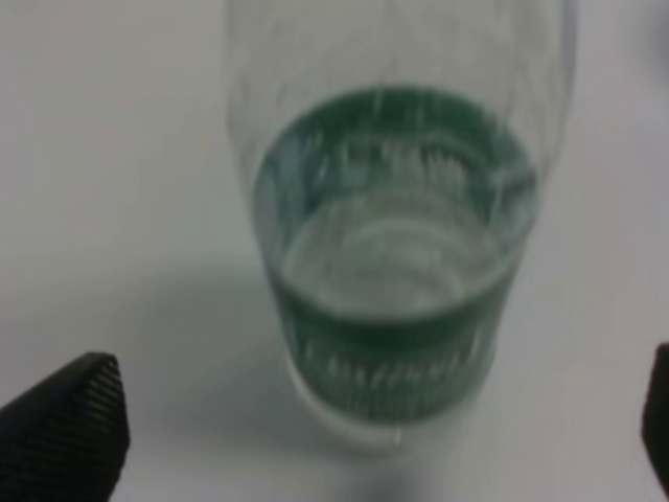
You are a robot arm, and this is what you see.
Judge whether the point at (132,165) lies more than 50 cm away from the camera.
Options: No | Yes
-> No
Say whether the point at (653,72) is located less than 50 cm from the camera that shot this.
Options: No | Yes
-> Yes
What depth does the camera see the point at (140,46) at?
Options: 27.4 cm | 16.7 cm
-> 27.4 cm
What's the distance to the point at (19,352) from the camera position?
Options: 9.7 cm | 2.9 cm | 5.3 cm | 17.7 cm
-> 17.7 cm
